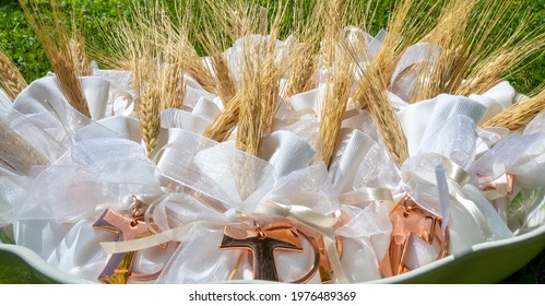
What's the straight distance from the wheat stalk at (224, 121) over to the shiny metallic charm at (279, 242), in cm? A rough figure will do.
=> 10cm
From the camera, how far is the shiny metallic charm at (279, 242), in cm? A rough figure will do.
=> 69cm
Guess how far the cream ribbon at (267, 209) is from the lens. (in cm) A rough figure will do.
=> 68cm
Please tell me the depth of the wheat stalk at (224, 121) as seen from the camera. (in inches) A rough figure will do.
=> 29in
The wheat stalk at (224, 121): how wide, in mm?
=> 13mm
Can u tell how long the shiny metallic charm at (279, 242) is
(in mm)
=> 69mm
